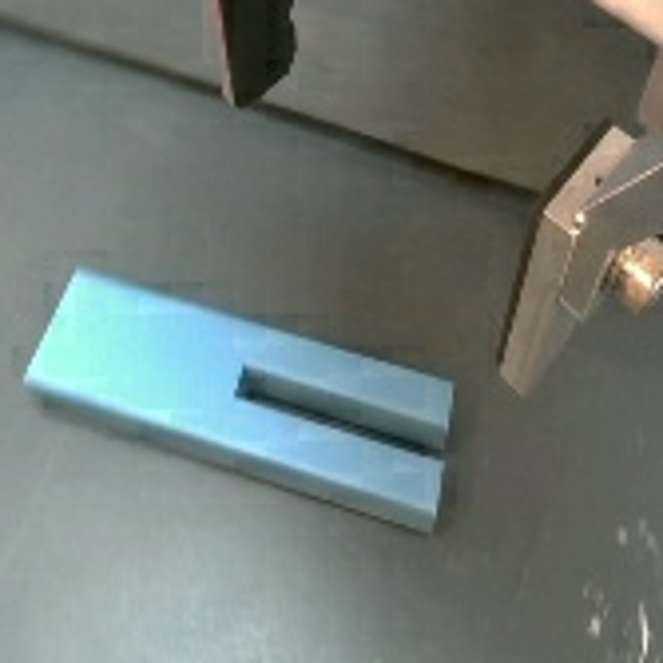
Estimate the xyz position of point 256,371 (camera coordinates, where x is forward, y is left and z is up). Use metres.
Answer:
(0.227, 0.027, -0.011)

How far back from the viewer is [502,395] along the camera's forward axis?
23.8cm

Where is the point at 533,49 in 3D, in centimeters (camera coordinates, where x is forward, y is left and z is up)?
(26.1, -8.7, 9.1)

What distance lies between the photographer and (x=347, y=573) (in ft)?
0.687

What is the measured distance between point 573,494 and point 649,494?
2.8cm

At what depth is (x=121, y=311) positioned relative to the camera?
0.236 m

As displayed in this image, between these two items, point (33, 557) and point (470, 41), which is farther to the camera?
point (470, 41)

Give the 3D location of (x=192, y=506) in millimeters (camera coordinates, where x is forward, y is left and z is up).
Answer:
(220, 49, -46)

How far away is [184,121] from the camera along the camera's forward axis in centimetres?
30.3

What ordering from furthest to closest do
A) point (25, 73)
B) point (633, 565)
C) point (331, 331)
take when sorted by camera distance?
point (25, 73), point (331, 331), point (633, 565)

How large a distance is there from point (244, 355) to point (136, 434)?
4.5 cm

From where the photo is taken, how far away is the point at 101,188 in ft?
0.933

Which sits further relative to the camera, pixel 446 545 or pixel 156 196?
pixel 156 196

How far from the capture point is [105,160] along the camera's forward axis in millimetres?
292

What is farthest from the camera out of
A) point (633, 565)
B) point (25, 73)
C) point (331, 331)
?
point (25, 73)

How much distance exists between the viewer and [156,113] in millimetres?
305

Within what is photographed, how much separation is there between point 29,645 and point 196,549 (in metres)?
0.055

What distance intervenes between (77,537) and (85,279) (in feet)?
0.242

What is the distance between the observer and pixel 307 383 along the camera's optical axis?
0.224m

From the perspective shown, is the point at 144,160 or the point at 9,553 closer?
the point at 9,553

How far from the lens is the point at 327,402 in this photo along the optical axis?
226 mm

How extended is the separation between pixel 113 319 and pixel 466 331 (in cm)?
13.8

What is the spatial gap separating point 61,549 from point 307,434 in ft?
0.290
